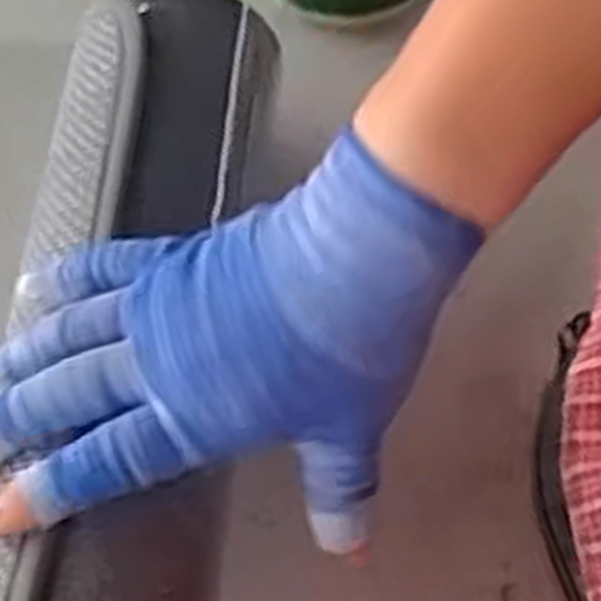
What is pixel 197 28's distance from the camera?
576 millimetres

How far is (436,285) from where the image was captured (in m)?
0.41

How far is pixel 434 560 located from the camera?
53.0 centimetres

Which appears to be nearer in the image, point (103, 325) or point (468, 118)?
point (468, 118)

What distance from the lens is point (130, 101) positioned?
53.1 centimetres

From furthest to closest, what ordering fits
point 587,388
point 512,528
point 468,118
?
point 512,528 → point 468,118 → point 587,388

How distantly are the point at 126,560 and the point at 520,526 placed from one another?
0.590ft

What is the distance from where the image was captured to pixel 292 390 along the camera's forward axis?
419mm

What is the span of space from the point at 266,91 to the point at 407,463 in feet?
0.59

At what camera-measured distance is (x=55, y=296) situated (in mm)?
472

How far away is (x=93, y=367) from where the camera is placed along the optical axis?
1.443ft

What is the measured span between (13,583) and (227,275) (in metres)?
0.12

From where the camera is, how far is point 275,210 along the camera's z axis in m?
0.44

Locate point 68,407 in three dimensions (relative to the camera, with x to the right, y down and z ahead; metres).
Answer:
(-0.079, 0.036, 0.440)

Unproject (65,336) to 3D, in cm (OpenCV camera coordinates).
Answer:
(-8.2, 1.2, 45.3)

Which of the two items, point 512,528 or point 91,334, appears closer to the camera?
point 91,334

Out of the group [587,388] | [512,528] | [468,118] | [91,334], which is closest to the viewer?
[587,388]

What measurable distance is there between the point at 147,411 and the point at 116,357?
0.072 feet

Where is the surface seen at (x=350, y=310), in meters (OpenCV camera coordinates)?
(0.016, 0.003, 0.406)

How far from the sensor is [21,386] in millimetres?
448

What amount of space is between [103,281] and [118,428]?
6.0 cm

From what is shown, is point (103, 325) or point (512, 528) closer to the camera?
point (103, 325)

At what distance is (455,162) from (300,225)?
55mm
